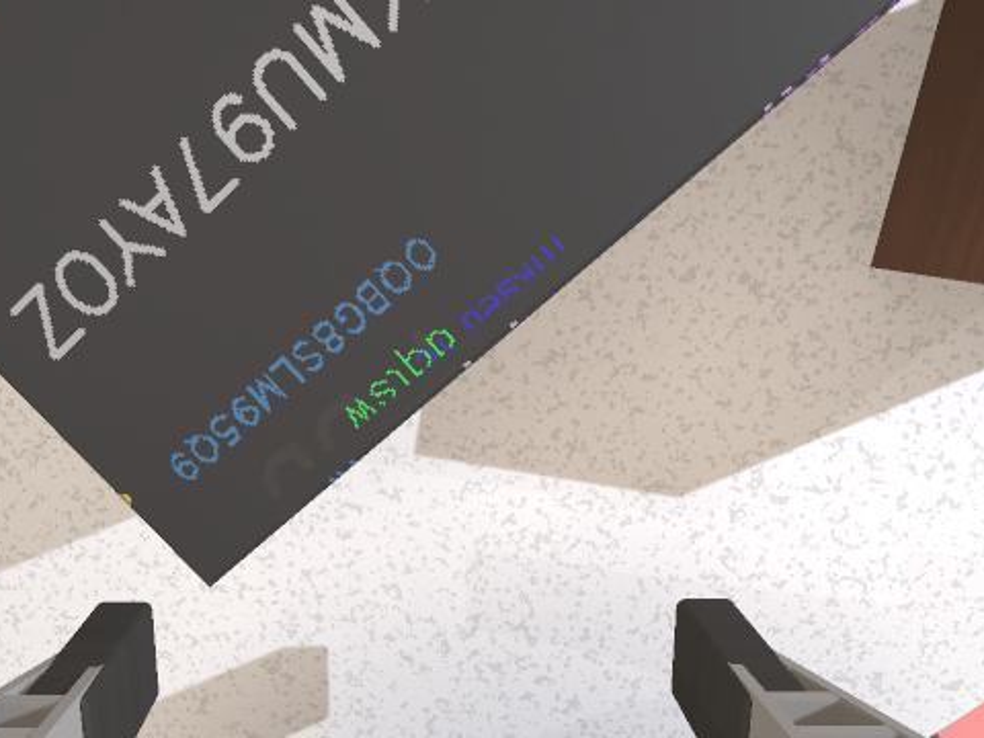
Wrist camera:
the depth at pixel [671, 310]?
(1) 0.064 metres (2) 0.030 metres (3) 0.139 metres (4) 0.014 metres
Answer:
(3) 0.139 metres
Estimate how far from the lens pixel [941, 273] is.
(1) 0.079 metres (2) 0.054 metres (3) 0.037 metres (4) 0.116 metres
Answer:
(4) 0.116 metres
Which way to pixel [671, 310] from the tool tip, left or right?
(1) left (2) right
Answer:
(2) right
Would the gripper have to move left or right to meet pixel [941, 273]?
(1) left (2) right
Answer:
(2) right
